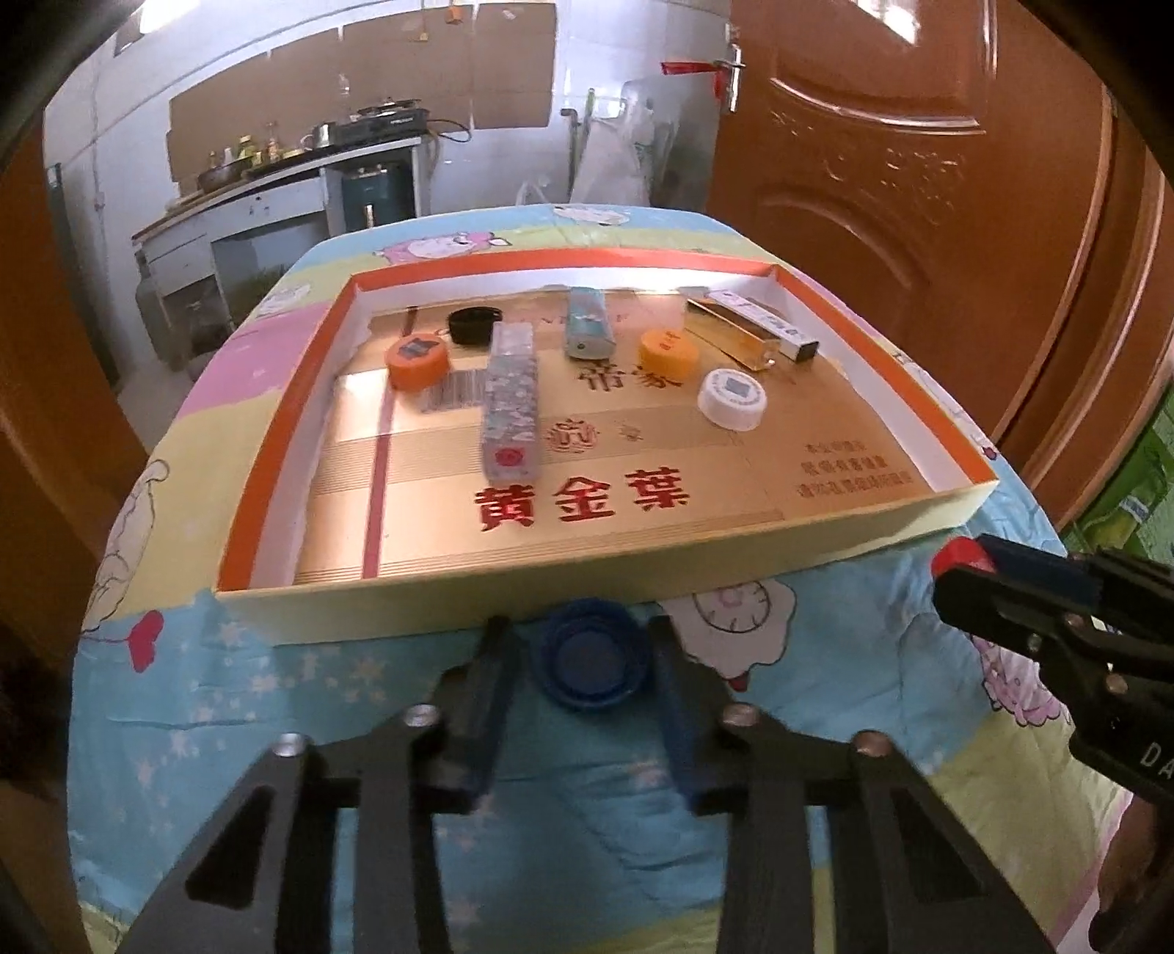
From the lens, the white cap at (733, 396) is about 0.180 meters away.
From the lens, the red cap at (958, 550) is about 0.106 meters away.
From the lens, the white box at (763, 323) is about 0.239 meters away.
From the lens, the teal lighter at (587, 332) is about 0.203 meters away.
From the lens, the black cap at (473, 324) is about 0.211 meters away.
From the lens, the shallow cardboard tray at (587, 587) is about 0.118 meters away.
